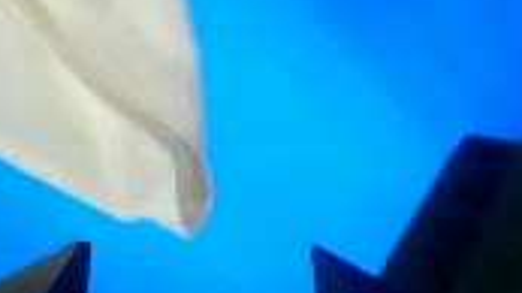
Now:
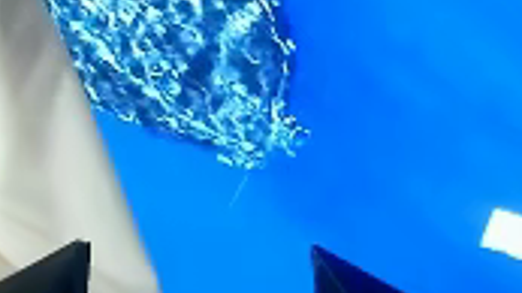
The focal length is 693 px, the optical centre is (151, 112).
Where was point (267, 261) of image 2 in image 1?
[290, 59]
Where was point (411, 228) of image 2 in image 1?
[426, 34]
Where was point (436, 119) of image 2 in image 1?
out of view
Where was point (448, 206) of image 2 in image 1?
[461, 15]
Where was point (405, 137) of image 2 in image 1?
out of view
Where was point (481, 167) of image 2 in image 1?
out of view
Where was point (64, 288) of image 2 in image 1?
on the gripper
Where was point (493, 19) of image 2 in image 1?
out of view
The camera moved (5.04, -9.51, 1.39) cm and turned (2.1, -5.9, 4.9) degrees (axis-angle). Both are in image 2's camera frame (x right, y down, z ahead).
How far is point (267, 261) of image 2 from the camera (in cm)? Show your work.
Match in image 1: (290, 59)
Lens distortion: small
Without the rotation = (290, 59) rotated by (-2.1, 5.9, -4.9) degrees = (361, 68)
Parallax in y = 68 − 261 = -193 px
Pixels from centre = 68 − 112 = -44 px
Depth = (focal length × move down − pixels from centre × move ahead) / parallax = (693 × (-9.51) − (-44) × 1.39) / (-193) = (-6590.43 − (-61.16)) / (-193) = -6529.27 / (-193) = 33.8 cm
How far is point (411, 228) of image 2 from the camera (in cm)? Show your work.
Match in image 1: (426, 34)
Lens distortion: small
Without the rotation = (426, 34) rotated by (-2.1, 5.9, -4.9) degrees = (504, 29)
Parallax in y = 29 − 228 = -199 px
Pixels from centre = 29 − 112 = -83 px
Depth = (focal length × move down − pixels from centre × move ahead) / parallax = (693 × (-9.51) − (-83) × 1.39) / (-199) = (-6590.43 − (-115.37)) / (-199) = -6475.06 / (-199) = 32.5 cm
